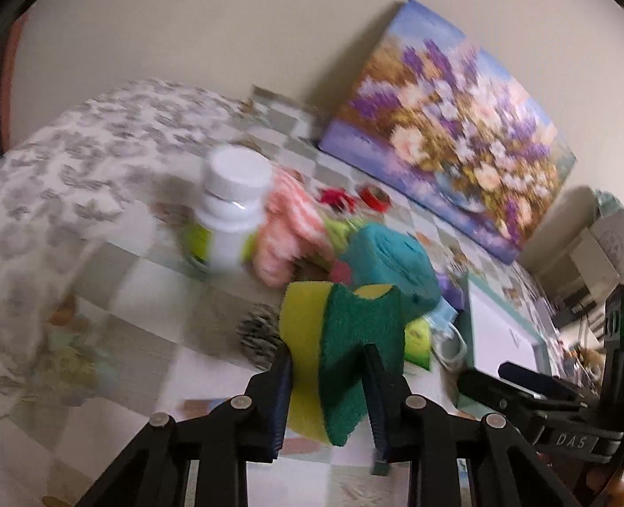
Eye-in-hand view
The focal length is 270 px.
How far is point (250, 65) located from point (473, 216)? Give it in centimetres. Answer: 60.8 centimetres.
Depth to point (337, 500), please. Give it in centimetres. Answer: 13.9 centimetres.
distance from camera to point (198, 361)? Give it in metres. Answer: 0.176 metres.
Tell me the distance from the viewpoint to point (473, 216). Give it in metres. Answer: 0.544 metres.
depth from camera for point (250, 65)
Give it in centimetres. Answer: 48.5 centimetres.
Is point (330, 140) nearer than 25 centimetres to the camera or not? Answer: No.
